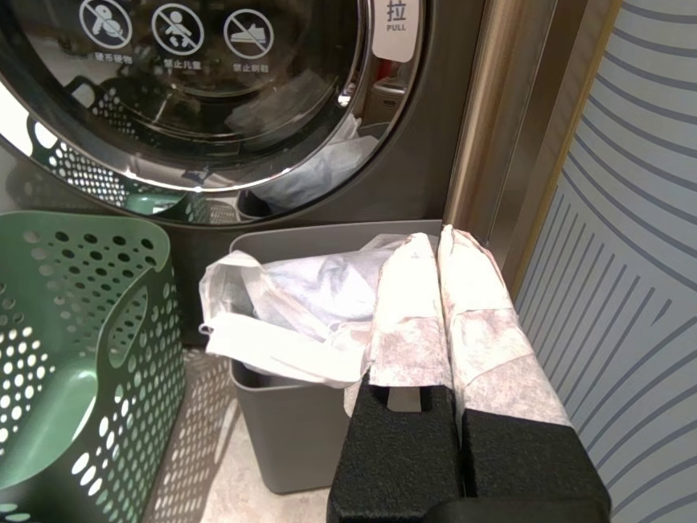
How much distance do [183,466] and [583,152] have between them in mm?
738

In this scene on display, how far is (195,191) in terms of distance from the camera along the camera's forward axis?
699mm

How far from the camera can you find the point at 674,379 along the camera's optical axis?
203mm

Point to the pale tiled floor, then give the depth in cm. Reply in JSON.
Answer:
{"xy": [262, 508], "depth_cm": 74.7}

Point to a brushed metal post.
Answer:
[511, 114]

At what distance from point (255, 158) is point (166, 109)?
0.117 m

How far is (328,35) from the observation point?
1.926ft

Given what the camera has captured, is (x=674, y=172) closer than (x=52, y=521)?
Yes

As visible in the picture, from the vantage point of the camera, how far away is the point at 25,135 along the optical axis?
65.5cm

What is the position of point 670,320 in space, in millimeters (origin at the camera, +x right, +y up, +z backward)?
(134, -25, -205)

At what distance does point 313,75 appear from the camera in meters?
0.618

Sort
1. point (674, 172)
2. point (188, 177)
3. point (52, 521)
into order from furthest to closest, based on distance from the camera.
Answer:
1. point (188, 177)
2. point (52, 521)
3. point (674, 172)

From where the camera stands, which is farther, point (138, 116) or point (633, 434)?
point (138, 116)

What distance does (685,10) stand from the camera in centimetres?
19.8

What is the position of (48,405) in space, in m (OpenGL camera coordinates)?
(-0.474, -0.227, -0.856)

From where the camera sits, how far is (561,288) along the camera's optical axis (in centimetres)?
30.4

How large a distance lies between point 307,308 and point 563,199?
371 millimetres

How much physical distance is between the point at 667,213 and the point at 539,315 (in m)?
0.139

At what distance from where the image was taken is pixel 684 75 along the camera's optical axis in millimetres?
197
